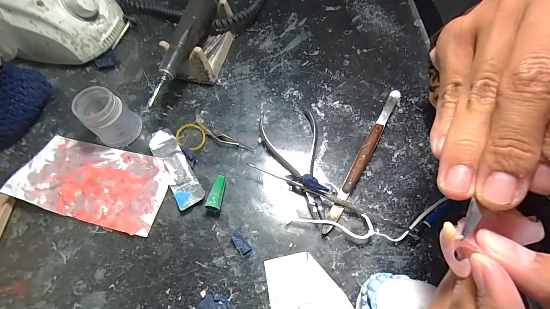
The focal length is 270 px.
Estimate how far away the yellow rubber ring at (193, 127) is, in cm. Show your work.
Endpoints: (175, 137), (206, 137)
Actual span ≈ 3.3 cm
Span in the image = 206 - 175 = 31 px
Distance = focal length · actual span / span in the image = 270 · 3.3 / 31 = 28.7 cm
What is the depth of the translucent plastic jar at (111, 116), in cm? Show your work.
Endpoints: (81, 91), (132, 141)
Actual span ≈ 7.3 cm
Span in the image = √((132 - 81)² + (141 - 91)²) = 71 px
Distance = focal length · actual span / span in the image = 270 · 7.3 / 71 = 27.8 cm
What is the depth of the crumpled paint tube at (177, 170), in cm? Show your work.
Endpoints: (158, 130), (194, 205)
Actual span ≈ 8.2 cm
Span in the image = √((194 - 158)² + (205 - 130)²) = 83 px
Distance = focal length · actual span / span in the image = 270 · 8.2 / 83 = 26.7 cm
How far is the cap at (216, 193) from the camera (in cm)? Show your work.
Endpoints: (223, 175), (211, 210)
Actual span ≈ 3.4 cm
Span in the image = √((223 - 211)² + (210 - 175)²) = 37 px
Distance = focal length · actual span / span in the image = 270 · 3.4 / 37 = 24.8 cm
